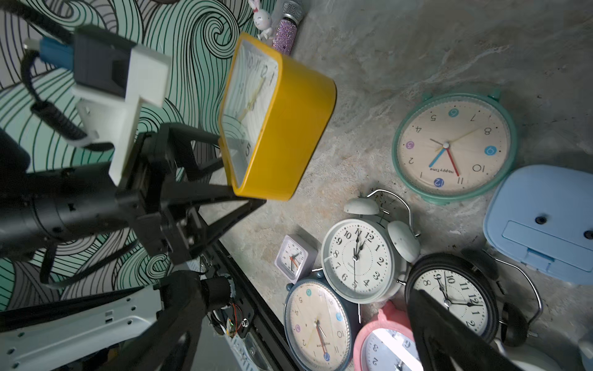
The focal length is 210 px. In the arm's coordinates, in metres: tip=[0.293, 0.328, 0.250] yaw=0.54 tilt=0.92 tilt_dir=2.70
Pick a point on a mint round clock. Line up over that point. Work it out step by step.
Mint round clock: pixel (454, 148)
Spot straight below the gripper: (402, 265)
Gap right in the image ≈ 0.071 m
Gap up in the image ≈ 0.126 m
Image right, in the arm's axes = (cos(yaw), sin(yaw)) = (cos(0.54), sin(0.54)) = (0.858, 0.514)
Image up, in the arm's axes = (-sin(yaw), cos(yaw)) = (-0.514, 0.858)
Move = gap right × image right + gap up × image up = 0.071 × (0.858, 0.514) + 0.126 × (-0.514, 0.858) = (-0.004, 0.145) m
Goal = tip + move = (0.293, 0.328) + (-0.004, 0.145) = (0.289, 0.473) m
Distance to move = √((-0.004)² + 0.145²) = 0.145 m
Already lined up (within 0.02 m)? 0.145 ≥ 0.02, so no
